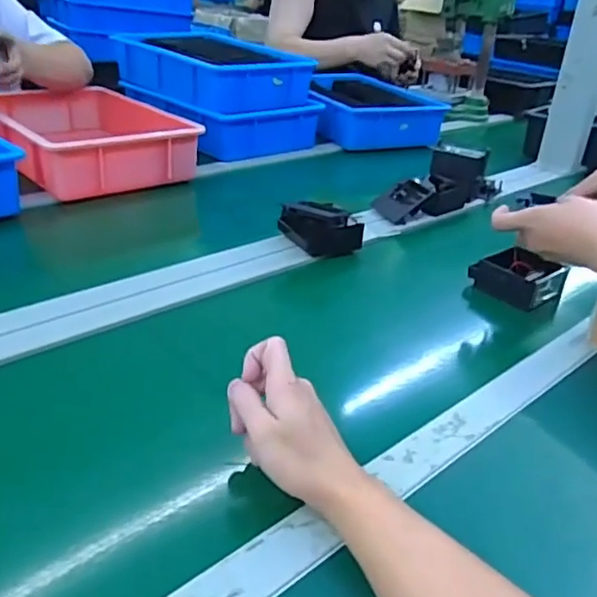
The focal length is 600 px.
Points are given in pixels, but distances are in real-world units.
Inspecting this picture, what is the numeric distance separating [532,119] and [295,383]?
119.0 centimetres

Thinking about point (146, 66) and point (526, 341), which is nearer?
point (526, 341)

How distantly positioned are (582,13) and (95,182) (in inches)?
39.03

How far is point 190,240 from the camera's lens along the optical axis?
1.107 metres

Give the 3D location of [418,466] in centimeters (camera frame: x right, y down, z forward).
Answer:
(9.6, 13.4, 47.8)

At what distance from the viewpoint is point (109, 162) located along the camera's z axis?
939mm

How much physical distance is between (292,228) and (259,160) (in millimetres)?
445

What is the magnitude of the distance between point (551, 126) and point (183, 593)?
49.04 inches

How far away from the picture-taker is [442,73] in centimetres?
174.6

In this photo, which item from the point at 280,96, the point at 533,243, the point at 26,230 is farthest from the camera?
the point at 280,96

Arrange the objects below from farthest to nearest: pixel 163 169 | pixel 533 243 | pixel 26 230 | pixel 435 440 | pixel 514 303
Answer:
pixel 163 169 → pixel 26 230 → pixel 514 303 → pixel 533 243 → pixel 435 440

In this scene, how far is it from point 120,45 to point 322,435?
3.983 feet

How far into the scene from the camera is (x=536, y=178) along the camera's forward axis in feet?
4.344

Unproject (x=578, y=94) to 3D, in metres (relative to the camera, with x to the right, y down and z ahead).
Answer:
(0.580, -0.423, 1.243)

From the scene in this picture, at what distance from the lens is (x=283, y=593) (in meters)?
0.369

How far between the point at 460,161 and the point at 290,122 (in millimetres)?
394

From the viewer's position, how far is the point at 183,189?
110.1cm

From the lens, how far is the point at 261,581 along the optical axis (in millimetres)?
375

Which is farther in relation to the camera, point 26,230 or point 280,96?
point 280,96

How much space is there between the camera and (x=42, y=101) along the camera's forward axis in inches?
48.84

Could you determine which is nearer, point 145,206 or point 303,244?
point 303,244

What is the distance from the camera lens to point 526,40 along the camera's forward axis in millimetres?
2254

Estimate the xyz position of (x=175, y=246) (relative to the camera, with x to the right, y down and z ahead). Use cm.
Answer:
(-22.1, -9.4, 108.3)
